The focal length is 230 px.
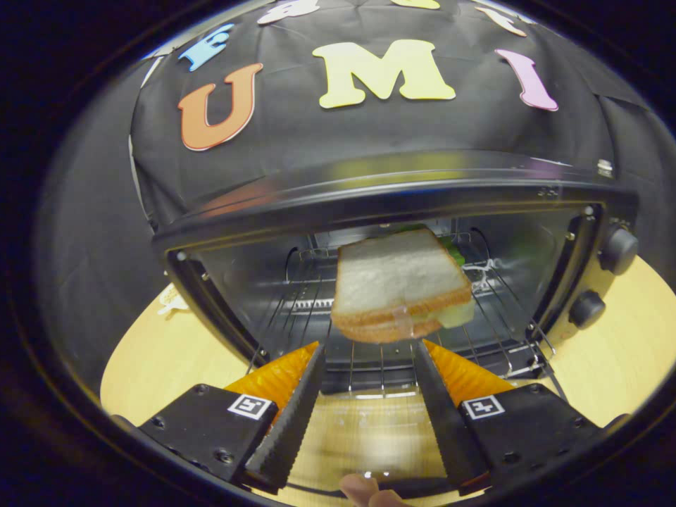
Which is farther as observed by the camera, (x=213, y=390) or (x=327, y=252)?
(x=327, y=252)

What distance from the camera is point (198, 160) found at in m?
0.531

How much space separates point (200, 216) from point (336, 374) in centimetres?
17.1

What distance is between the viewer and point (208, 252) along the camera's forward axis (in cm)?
13.4

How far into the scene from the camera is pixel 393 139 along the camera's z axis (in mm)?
458

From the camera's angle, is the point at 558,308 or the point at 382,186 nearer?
the point at 382,186

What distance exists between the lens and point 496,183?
66 millimetres

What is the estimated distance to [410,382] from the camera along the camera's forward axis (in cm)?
15.1

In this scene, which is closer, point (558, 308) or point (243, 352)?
point (558, 308)

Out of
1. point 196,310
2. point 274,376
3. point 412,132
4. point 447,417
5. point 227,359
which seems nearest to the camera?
point 447,417

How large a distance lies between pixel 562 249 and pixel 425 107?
521mm

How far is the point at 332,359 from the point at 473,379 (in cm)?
13.4

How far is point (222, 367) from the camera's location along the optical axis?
213 mm

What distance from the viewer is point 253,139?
0.499m

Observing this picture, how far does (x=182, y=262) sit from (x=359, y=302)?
11.9cm

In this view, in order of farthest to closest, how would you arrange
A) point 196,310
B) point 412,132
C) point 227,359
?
point 412,132, point 227,359, point 196,310

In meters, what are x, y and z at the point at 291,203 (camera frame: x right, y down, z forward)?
(-0.018, -0.021, 0.083)

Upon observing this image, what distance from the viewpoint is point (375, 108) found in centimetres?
43.5

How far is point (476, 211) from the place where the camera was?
0.073m

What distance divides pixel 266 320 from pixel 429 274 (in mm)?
151

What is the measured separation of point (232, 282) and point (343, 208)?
12.4 cm

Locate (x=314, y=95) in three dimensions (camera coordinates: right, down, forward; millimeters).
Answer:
(-83, -462, 438)

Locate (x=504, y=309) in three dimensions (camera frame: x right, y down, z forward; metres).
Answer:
(0.167, 0.066, 0.178)
